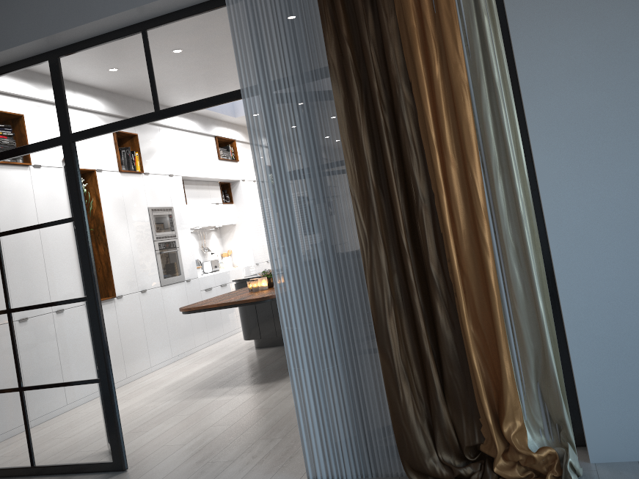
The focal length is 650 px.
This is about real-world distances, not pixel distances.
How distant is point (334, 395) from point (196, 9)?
233 centimetres

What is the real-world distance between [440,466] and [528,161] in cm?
152

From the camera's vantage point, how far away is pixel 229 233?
11026mm

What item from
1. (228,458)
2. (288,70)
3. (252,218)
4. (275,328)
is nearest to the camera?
(288,70)

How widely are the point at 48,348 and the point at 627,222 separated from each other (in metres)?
3.48

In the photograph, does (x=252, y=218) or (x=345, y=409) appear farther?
(x=252, y=218)

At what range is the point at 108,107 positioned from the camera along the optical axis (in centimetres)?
398

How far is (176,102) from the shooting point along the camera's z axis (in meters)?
3.84

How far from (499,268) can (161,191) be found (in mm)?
6160

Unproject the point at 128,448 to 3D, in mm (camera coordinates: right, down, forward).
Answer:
(-1344, 1465, 4583)

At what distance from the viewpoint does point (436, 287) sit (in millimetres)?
3096

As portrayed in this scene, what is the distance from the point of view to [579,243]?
3.02m

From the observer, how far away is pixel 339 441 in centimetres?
336

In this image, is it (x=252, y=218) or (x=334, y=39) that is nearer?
(x=334, y=39)

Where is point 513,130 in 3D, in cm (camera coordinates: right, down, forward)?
(90, -51, 302)

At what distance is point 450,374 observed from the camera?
10.1 ft

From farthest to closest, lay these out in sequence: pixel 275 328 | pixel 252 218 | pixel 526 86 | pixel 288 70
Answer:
pixel 252 218 → pixel 275 328 → pixel 288 70 → pixel 526 86

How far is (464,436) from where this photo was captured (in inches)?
120

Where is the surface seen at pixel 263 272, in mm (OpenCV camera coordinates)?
(-579, 341, 6744)

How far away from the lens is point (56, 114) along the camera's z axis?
4.10 m

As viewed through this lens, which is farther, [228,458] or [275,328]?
[275,328]

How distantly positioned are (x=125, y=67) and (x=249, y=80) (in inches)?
38.8

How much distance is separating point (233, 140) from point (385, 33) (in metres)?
7.94
